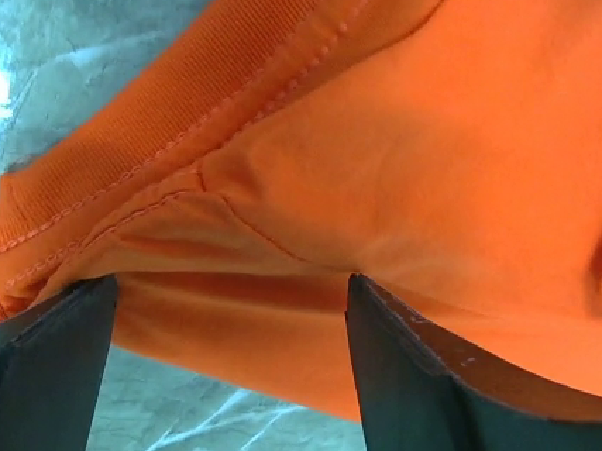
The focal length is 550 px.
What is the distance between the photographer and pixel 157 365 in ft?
0.56

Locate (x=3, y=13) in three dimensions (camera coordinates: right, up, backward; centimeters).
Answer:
(-6.5, 4.6, -11.4)

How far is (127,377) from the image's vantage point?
0.17m

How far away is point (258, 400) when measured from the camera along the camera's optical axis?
19.0cm

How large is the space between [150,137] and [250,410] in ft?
0.35

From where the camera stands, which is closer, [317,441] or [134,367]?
[134,367]

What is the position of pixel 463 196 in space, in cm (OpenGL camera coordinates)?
(4.5, 0.8, -15.9)

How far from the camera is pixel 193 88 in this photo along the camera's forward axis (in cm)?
12.7

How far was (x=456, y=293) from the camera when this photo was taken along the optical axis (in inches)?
6.77

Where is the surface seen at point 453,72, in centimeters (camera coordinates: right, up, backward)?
(3.8, 3.9, -14.3)

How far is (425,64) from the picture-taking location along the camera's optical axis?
0.457 feet

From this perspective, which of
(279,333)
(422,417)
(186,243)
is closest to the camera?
(422,417)

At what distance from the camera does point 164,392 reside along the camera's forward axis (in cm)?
17.8

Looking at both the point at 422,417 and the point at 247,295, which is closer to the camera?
the point at 422,417

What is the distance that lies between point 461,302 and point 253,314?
6.4cm

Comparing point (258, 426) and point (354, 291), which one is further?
point (258, 426)

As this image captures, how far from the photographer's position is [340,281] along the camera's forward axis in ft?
0.53

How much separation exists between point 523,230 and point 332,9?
8.9 centimetres

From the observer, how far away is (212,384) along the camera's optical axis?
181mm

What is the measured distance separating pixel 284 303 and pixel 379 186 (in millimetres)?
43

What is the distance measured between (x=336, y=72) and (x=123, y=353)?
10.4cm

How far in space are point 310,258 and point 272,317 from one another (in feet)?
0.07

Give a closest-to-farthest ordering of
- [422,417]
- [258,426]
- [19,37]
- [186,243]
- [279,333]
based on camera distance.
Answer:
[422,417] < [19,37] < [186,243] < [279,333] < [258,426]
